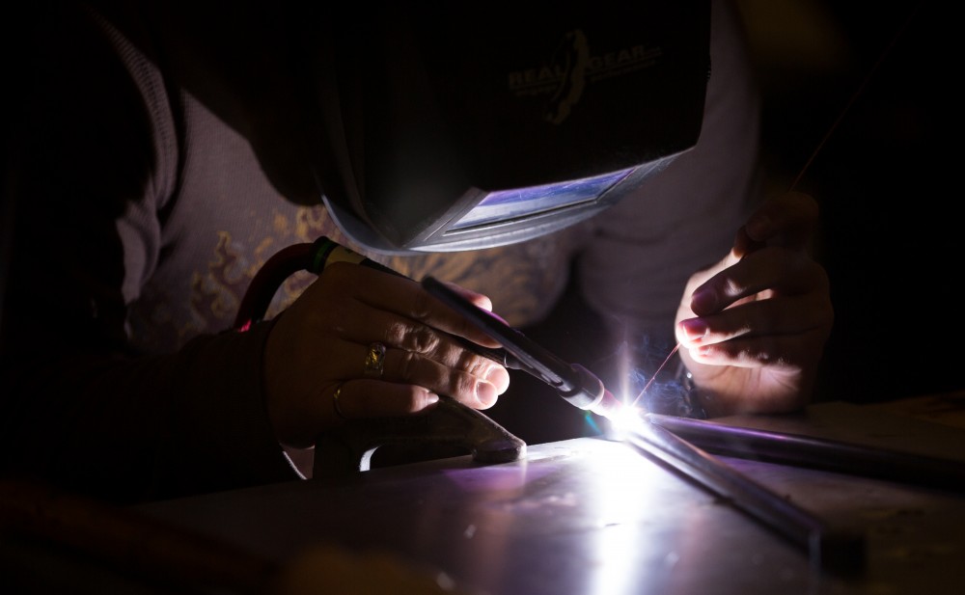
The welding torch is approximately 1 inch in width.
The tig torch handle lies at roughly 25 inches from the camera.
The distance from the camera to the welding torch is 22 inches.
